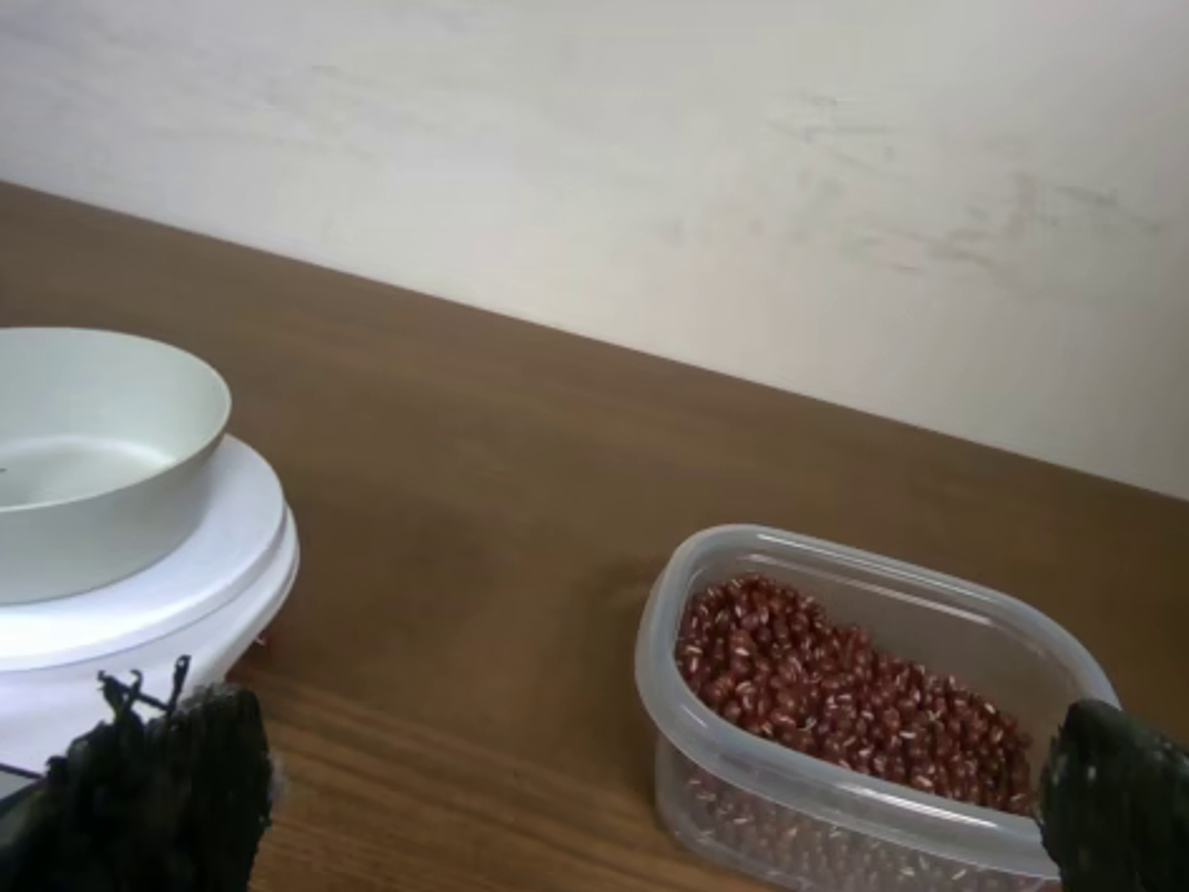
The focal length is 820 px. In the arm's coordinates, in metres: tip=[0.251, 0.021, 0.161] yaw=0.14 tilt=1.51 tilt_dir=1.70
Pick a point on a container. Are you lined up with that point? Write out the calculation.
Container: at (807, 825)
Going straight down, the gripper lands: below the picture
Offset right in the picture ≈ 0.070 m
Offset up in the picture ≈ 0.092 m
Picture right, in the arm's axes = (cos(yaw), sin(yaw)) = (cos(0.14), sin(0.14)) = (0.990, 0.140)
Picture up, in the arm's axes = (-sin(yaw), cos(yaw)) = (-0.140, 0.990)
Move = offset right × picture right + offset up × picture up = 0.070 × (0.990, 0.140) + 0.092 × (-0.140, 0.990) = (0.056, 0.101) m
Goal = tip + move = (0.251, 0.021) + (0.056, 0.101) = (0.307, 0.122) m
Length of the move = √(0.056² + 0.101²) = 0.115 m
Lined up (within 0.02 m)? 0.115 ≥ 0.02, so no
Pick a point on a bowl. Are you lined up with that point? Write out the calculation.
Bowl: at (46, 427)
Going straight down, the gripper lands: below the picture
Offset right in the picture ≈ -0.225 m
Offset up in the picture ≈ 0.211 m
Picture right, in the arm's axes = (cos(yaw), sin(yaw)) = (cos(0.14), sin(0.14)) = (0.990, 0.140)
Picture up, in the arm's axes = (-sin(yaw), cos(yaw)) = (-0.140, 0.990)
Move = offset right × picture right + offset up × picture up = -0.225 × (0.990, 0.140) + 0.211 × (-0.140, 0.990) = (-0.252, 0.177) m
Goal = tip + move = (0.251, 0.021) + (-0.252, 0.177) = (-0.001, 0.198) m
Length of the move = √((-0.252)² + 0.177²) = 0.308 m
Lined up (within 0.02 m)? 0.308 ≥ 0.02, so no
